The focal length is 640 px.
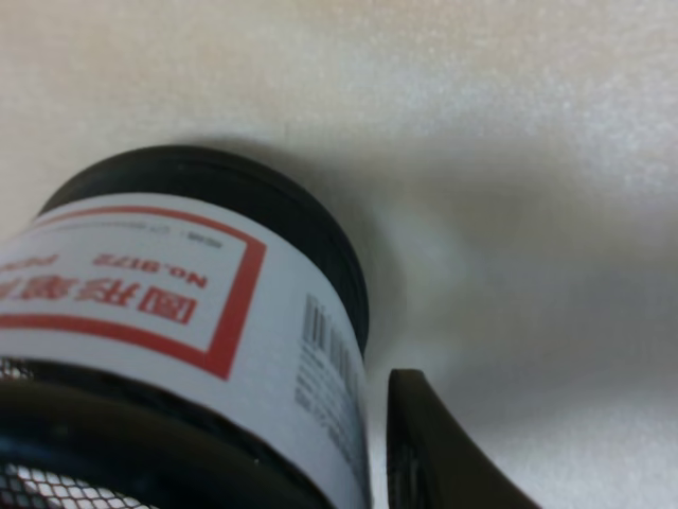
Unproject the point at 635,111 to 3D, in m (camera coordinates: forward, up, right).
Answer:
(0.149, 0.033, 0.067)

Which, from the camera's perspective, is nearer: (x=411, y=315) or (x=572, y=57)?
(x=572, y=57)

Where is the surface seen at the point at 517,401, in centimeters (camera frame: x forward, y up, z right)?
(17.7, -4.0, 4.8)

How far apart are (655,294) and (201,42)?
0.126 meters

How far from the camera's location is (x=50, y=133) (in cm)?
14.9

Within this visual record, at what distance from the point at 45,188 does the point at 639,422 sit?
0.546ft

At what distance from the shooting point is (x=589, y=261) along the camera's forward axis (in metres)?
0.162

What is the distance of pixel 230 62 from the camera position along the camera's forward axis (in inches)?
5.66

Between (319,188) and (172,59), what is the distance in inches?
1.70

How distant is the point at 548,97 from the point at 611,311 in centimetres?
5.9

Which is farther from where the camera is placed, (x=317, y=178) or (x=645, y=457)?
(x=645, y=457)

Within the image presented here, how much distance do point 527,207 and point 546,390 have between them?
0.174 feet

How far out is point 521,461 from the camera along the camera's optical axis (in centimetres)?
18.5

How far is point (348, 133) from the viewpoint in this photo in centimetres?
15.0

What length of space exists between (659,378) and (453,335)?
2.24 inches

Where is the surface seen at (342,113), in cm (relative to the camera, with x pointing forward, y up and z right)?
(14.8, 3.2, 0.0)

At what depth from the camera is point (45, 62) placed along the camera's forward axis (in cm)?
14.4

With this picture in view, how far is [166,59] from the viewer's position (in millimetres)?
143

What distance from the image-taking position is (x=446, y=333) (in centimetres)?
17.0

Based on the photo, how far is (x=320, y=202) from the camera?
0.506 ft
